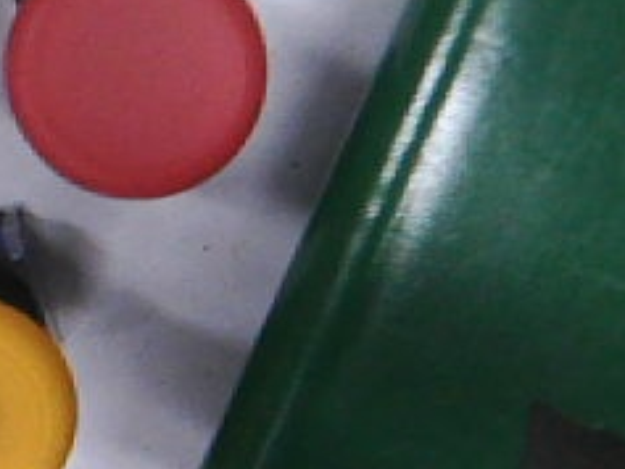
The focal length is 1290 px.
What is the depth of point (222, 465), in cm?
21.3
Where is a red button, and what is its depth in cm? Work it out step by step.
Location: (138, 43)
Edges: (6, 68), (265, 68)
Apparent span = 265 - 6 = 259 px
Actual span ≈ 3.7 cm
Distance = focal length · actual span / apparent span = 1290 · 3.7 / 259 = 18.4 cm
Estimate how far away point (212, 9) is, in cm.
18.6
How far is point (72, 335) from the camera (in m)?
0.271
